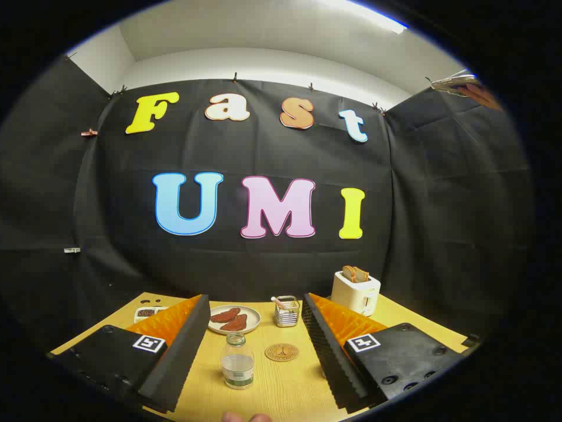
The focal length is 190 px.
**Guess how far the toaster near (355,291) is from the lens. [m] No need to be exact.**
About 0.56 metres.

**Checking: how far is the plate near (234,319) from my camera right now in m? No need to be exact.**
About 0.56 metres.

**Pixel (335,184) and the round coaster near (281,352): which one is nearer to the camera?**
The round coaster near (281,352).

